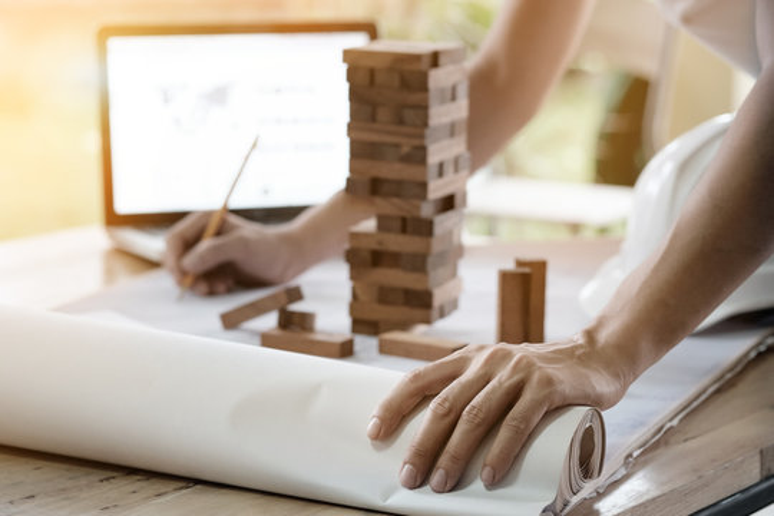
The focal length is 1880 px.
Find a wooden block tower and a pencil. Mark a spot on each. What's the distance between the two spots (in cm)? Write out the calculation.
Wooden block tower: at (407, 181), depth ≈ 145.6 cm
Pencil: at (218, 217), depth ≈ 159.3 cm
Offset across the image ≈ 16.0 cm
Depth offset = 159.3 - 145.6 = 13.7 cm
Distance = √(offset across the image² + depth offset²) = √(16.0² + 13.7²) = 21.1 cm
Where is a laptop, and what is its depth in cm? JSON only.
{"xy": [218, 121], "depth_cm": 189.4}
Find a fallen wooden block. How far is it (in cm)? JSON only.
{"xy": [308, 343], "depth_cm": 143.6}
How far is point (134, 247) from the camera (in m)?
1.824
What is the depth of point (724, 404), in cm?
134.2
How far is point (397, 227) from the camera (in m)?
1.469
